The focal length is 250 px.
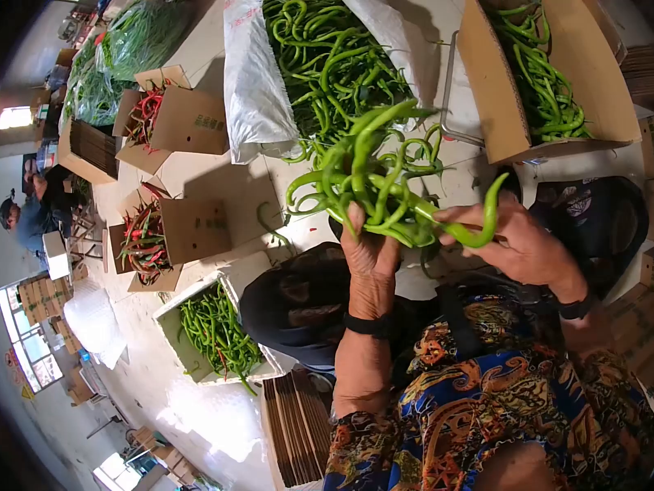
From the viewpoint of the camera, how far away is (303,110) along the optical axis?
2.171ft

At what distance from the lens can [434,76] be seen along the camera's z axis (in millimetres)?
567

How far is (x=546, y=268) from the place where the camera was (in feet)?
0.53

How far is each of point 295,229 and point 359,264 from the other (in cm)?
52.2

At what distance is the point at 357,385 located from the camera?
0.32m

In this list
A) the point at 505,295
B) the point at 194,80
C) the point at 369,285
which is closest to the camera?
the point at 369,285

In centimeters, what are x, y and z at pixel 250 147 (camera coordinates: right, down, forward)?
(-22.3, -27.4, 65.2)

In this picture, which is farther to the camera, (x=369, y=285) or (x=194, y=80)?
(x=194, y=80)

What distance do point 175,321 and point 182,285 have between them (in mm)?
208

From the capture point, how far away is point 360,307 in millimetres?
328

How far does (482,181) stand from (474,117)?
0.619ft

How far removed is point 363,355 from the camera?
31.8cm

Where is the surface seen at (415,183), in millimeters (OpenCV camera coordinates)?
(250, -175, 665)

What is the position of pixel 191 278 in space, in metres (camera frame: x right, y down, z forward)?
(-0.621, 0.150, 1.018)

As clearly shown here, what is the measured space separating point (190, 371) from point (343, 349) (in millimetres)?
863

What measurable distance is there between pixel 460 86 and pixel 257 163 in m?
0.66

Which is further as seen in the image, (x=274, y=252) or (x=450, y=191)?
(x=274, y=252)

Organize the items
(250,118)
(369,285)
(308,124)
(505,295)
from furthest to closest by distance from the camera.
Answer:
(308,124)
(250,118)
(505,295)
(369,285)

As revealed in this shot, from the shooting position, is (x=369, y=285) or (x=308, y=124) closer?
(x=369, y=285)

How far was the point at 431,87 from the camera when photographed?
22.78 inches

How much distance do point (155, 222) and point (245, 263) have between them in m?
0.31

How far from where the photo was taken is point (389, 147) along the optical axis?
64.6cm

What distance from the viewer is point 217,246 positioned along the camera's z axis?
0.81 meters
